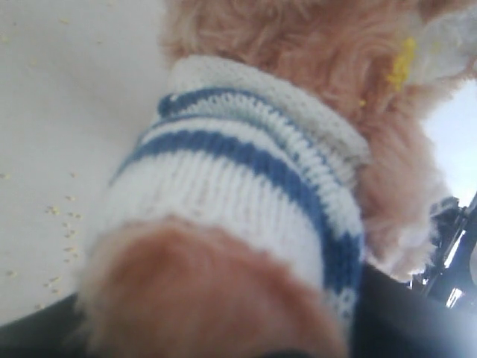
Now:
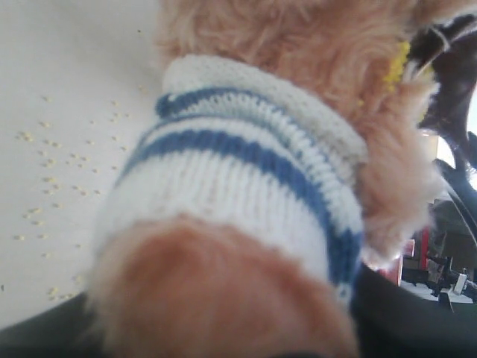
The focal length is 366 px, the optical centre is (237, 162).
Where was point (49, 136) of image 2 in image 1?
[73, 209]
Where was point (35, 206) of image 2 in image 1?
[55, 275]
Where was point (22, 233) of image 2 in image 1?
[42, 303]
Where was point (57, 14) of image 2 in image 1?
[89, 101]
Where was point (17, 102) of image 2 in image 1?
[48, 180]
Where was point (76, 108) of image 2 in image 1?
[99, 182]
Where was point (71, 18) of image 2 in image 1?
[100, 103]
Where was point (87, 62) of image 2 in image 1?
[111, 140]
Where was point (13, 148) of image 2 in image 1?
[41, 221]
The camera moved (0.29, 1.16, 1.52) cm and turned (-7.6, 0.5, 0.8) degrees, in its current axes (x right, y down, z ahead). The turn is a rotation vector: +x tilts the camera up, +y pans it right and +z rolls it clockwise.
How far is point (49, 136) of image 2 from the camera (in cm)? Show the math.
In image 1: (73, 209)
Lens distortion: small
Without the rotation = (73, 209) rotated by (7.6, -0.5, -0.8) degrees = (71, 163)
Disparity in y = 163 − 136 = 27 px
Pixels from centre = 163 − 162 = 1 px
Depth = (focal length × move down − pixels from centre × move ahead) / disparity = (366 × 1.16 − 1 × 1.52) / 27 = (424.56 − 1.52) / 27 = 423.04 / 27 = 15.7 cm
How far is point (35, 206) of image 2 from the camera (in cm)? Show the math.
In image 1: (55, 275)
Lens distortion: small
Without the rotation = (55, 275) rotated by (7.6, -0.5, -0.8) degrees = (58, 226)
Disparity in x = 58 − 35 = 23 px
Pixels from centre = 58 − 237 = -179 px
Depth = (focal length × move right − pixels from centre × move ahead) / disparity = (366 × 0.29 − (-179) × 1.52) / 23 = (106.14 − (-272.08)) / 23 = 378.22 / 23 = 16.4 cm
